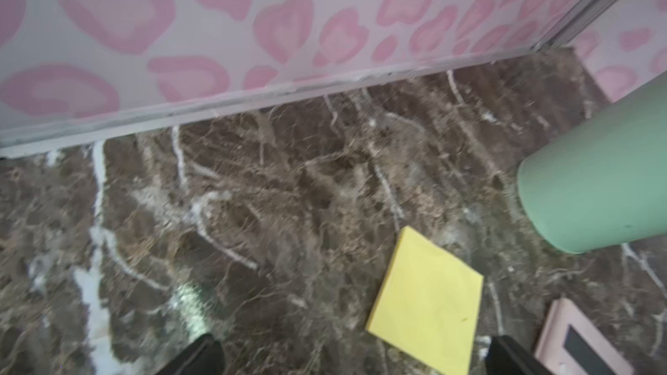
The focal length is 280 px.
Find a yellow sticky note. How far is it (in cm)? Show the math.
Position in the image: (424, 314)
Opposite edges: (406, 352), (460, 260)
Apparent size = √((460 - 406)² + (352 - 260)²) = 107 px
Real size ≈ 7.7 cm
Depth = focal length × real size / apparent size = 280 × 7.7 / 107 = 20.1 cm
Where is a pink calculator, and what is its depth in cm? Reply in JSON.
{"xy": [579, 355], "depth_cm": 21.9}
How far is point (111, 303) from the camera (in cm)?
14.9
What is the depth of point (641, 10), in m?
0.401
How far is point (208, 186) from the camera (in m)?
0.188
